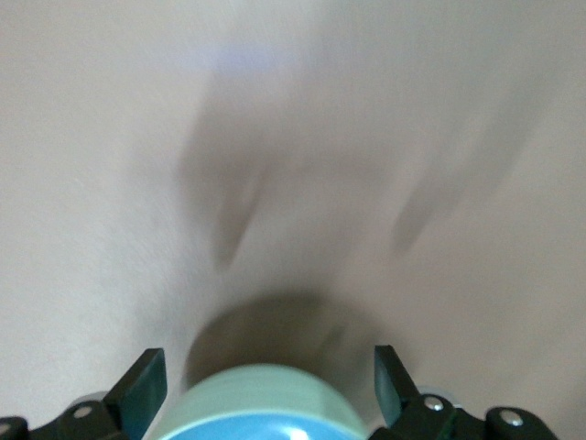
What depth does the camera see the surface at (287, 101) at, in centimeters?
16.1 centimetres.
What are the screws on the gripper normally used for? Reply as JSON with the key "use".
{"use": "fastening parts together"}
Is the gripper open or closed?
The gripper is open, with its two fingers apart.
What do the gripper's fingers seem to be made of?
They seem to be made of black plastic or metal, with metal screws.
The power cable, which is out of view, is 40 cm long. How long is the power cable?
The power cable is 40 cm long.
